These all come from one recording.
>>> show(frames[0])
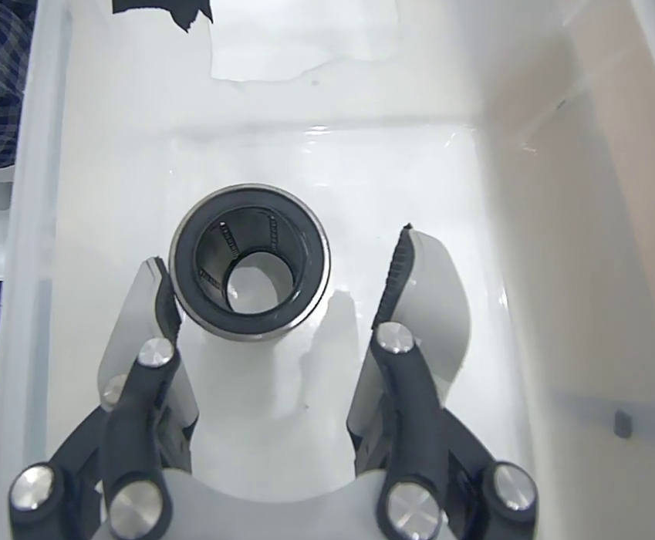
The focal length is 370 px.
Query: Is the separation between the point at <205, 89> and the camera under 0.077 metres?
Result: no
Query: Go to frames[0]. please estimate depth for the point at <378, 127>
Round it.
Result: Somewhere near 0.21 metres.
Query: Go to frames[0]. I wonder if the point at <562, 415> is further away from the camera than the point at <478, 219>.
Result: no
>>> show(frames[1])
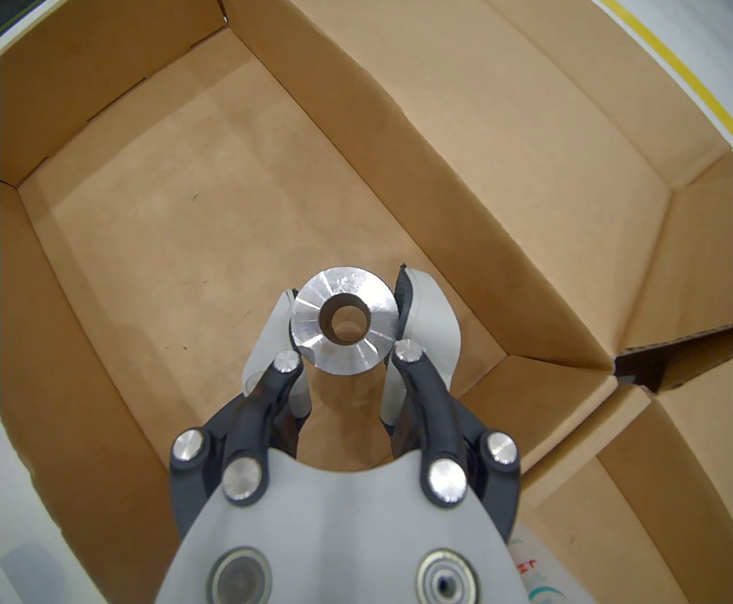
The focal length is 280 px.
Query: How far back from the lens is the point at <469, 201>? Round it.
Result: 0.11 metres from the camera.
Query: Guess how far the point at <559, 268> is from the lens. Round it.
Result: It's 0.10 metres away.
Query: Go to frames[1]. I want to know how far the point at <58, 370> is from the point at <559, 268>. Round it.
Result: Straight line: 0.24 metres.
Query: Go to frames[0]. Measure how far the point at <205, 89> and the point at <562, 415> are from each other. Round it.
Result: It comes to 0.22 metres.
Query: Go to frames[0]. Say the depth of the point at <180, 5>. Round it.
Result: Its depth is about 0.12 metres.
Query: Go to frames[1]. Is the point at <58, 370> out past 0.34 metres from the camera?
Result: no
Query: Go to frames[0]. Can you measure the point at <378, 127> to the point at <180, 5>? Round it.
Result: They're about 0.12 metres apart.
